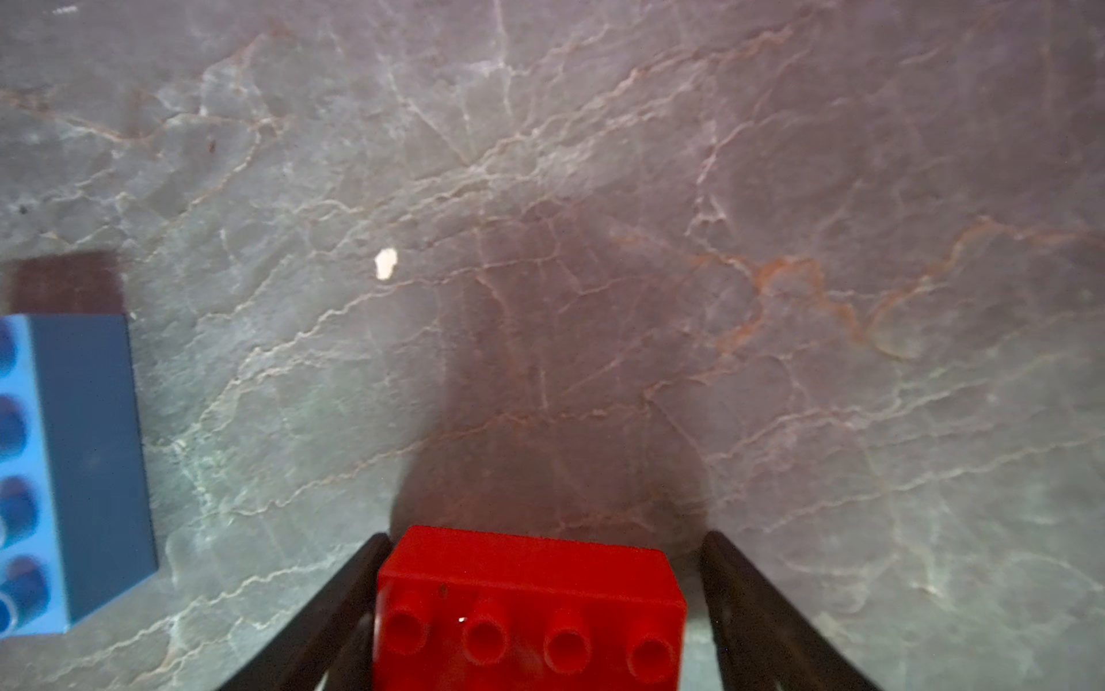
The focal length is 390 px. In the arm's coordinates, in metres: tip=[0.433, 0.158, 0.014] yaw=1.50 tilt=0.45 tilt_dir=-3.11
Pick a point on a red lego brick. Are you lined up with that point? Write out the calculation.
Red lego brick: pixel (530, 603)
Going straight down, the gripper lands at: (548, 559)
Offset right in the image ≈ -0.002 m
Offset up in the image ≈ 0.003 m
Image right, in the arm's axes = (cos(yaw), sin(yaw)) = (cos(1.50), sin(1.50)) = (0.071, 0.997)
Image up, in the arm's axes = (-sin(yaw), cos(yaw)) = (-0.997, 0.071)
Move = offset right × image right + offset up × image up = -0.002 × (0.071, 0.997) + 0.003 × (-0.997, 0.071) = (-0.003, -0.002) m
Target = tip + move = (0.433, 0.158) + (-0.003, -0.002) = (0.430, 0.156) m
Distance to move = √((-0.003)² + (-0.002)²) = 0.004 m
Lined up (within 0.02 m)? 0.004 < 0.02, so yes
